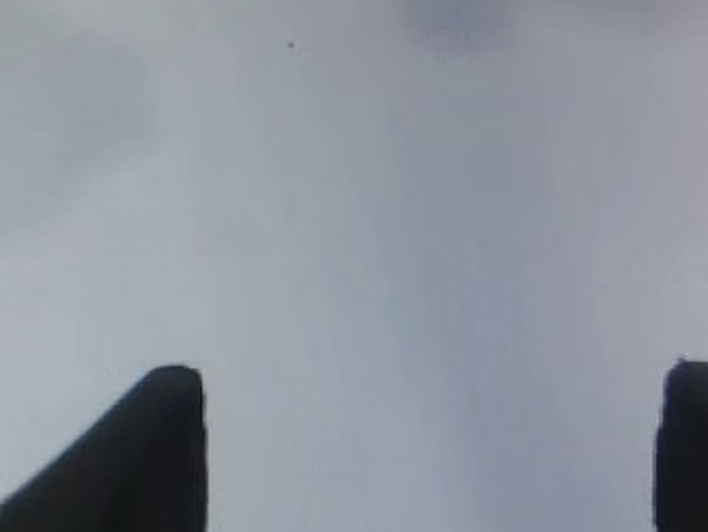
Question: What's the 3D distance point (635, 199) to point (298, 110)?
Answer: approx. 8.9 centimetres

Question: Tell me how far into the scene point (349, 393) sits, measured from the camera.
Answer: approx. 27.1 centimetres

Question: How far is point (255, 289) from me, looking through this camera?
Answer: approx. 26.5 centimetres

